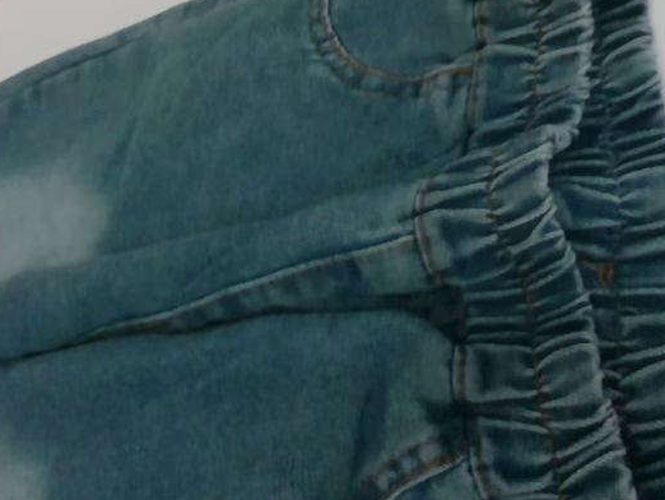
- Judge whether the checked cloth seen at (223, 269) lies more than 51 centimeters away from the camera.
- Can't see any checked cloth
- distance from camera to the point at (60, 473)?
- 31.6 centimeters
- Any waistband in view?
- Yes
